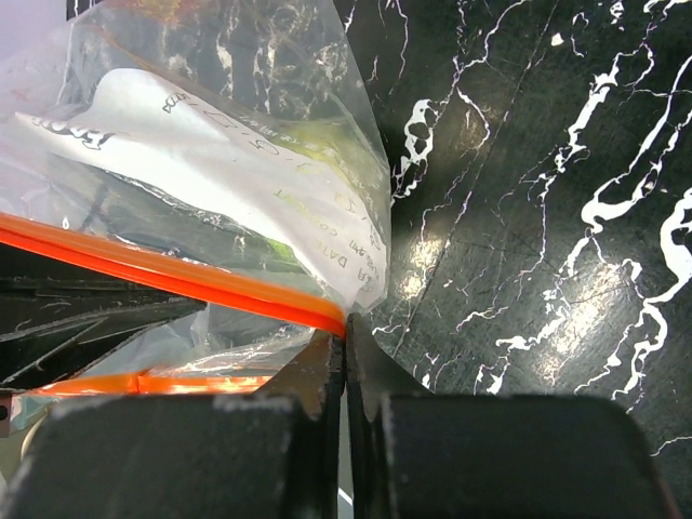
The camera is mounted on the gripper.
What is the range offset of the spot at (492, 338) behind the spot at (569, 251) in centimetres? The additional distance from the camera to the spot at (492, 338), beyond the spot at (569, 251), is 4.2 cm.
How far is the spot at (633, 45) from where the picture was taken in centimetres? The spot at (633, 45) appears at a camera distance of 21.9 cm.
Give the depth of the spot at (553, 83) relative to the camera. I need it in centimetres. The distance between the lens and the spot at (553, 83) is 24.4 cm.
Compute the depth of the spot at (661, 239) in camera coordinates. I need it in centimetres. Measured from the camera, the spot at (661, 239) is 23.0 cm away.
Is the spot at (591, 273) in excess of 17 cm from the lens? yep
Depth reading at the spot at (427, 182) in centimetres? The range from the camera to the spot at (427, 182) is 30.3 cm.
